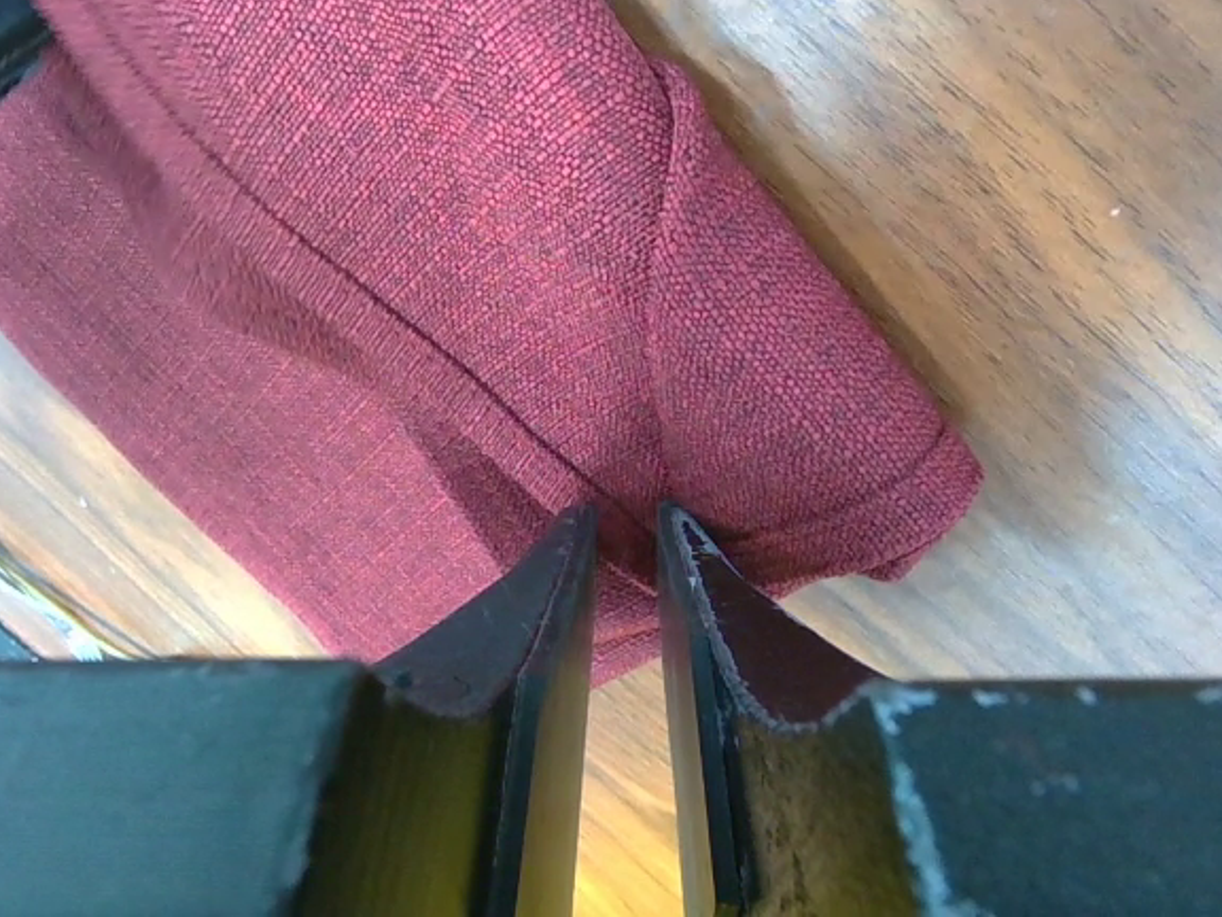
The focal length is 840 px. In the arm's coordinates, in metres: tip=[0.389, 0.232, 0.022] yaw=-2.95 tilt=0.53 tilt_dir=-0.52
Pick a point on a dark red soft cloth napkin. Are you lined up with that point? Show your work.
Dark red soft cloth napkin: at (406, 270)
Where the gripper would land: (624, 521)
Gap right in the picture ≈ -0.035 m
Gap up in the picture ≈ 0.044 m
Picture right, in the arm's axes = (cos(yaw), sin(yaw)) = (cos(-2.95), sin(-2.95)) = (-0.982, -0.190)
Picture up, in the arm's axes = (-sin(yaw), cos(yaw)) = (0.190, -0.982)
Move = gap right · picture right + gap up · picture up = -0.035 · (-0.982, -0.190) + 0.044 · (0.190, -0.982) = (0.043, -0.037) m
Goal = tip + move = (0.389, 0.232) + (0.043, -0.037) = (0.432, 0.195) m
Distance to move = √(0.043² + (-0.037)²) = 0.057 m
Lined up (within 0.02 m)? 0.057 ≥ 0.02, so no
